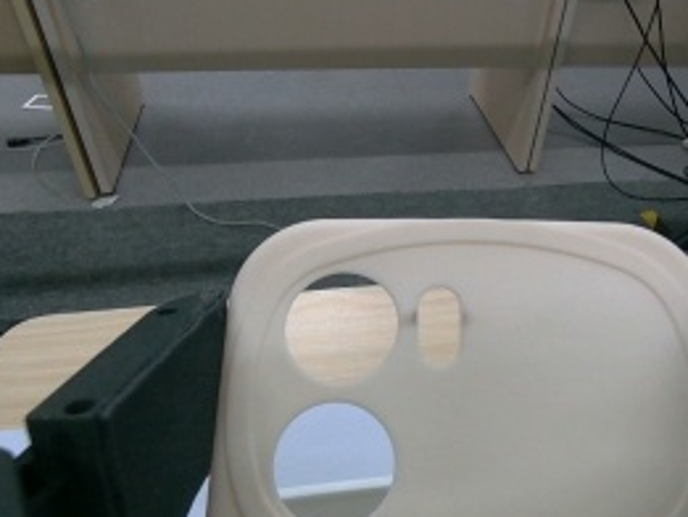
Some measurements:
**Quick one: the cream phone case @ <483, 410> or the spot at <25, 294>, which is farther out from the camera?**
the spot at <25, 294>

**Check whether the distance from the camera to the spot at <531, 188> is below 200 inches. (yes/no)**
yes

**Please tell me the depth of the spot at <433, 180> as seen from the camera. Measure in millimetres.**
1662 millimetres

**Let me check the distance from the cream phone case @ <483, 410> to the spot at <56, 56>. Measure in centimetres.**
154.2 centimetres

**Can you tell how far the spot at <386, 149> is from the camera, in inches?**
71.1 inches

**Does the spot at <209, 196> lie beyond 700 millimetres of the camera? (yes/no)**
yes

